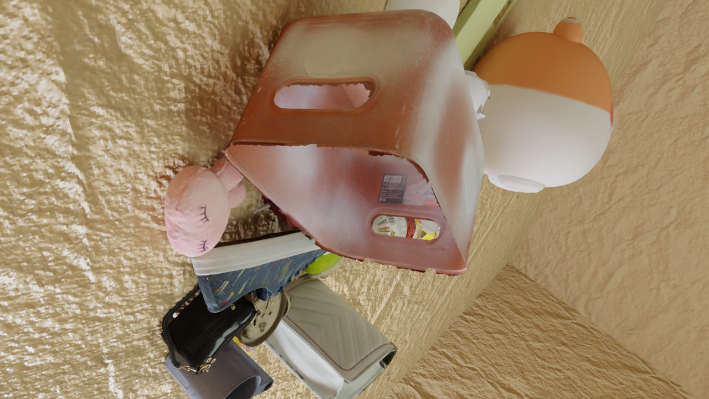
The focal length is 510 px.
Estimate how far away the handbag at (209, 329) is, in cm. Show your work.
Edge pixels: (240, 298), (177, 368)
Physical size across the line of sight: about 11.5 cm
Size in the image = sqrt((240 - 177)^2 + (368 - 298)^2) = 94 px
Depth = focal length * physical size / size in the image = 510 * 11.5 / 94 = 62.4 cm
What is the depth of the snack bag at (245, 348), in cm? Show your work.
Edge pixels: (232, 339), (256, 351)
Physical size across the line of sight: about 4.4 cm
Size in the image = sqrt((256 - 232)^2 + (351 - 339)^2) = 27 px
Depth = focal length * physical size / size in the image = 510 * 4.4 / 27 = 83.1 cm
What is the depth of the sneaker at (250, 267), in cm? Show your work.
Edge pixels: (198, 285), (325, 251)
Physical size across the line of sight: about 16.5 cm
Size in the image = sqrt((325 - 198)^2 + (285 - 251)^2) = 131 px
Depth = focal length * physical size / size in the image = 510 * 16.5 / 131 = 64.2 cm
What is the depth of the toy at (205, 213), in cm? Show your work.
Edge pixels: (196, 165), (196, 257)
Physical size across the line of sight: about 9.2 cm
Size in the image = 257 - 165 = 92 px
Depth = focal length * physical size / size in the image = 510 * 9.2 / 92 = 51.0 cm
